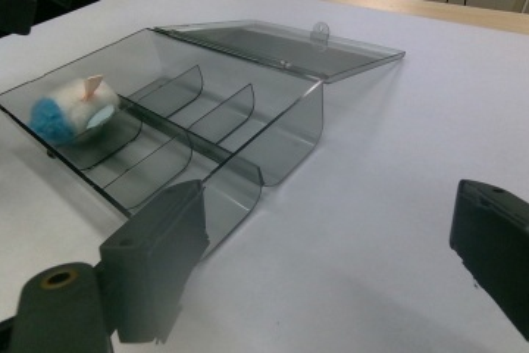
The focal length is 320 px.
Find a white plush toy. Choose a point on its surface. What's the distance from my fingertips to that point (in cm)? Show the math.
Where the fingertips would meet: at (324, 194), depth ~ 11.2 cm
White plush toy: at (78, 106), depth ~ 19.8 cm
Ahead = object depth - fingertip depth = 19.8 - 11.2 = 8.6 cm
Right of the fingertips ~ -14.6 cm
Down from the fingertips ~ -5.0 cm
Distance = sqrt(ahead**2 + right**2 + down**2) = sqrt(8.6**2 + (-14.6)**2 + (-5.0)**2) = 17.7 cm
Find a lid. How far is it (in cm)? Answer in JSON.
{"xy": [324, 58], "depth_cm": 28.7}
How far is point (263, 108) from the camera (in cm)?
23.4
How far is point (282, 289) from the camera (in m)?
0.15
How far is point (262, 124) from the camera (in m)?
0.23
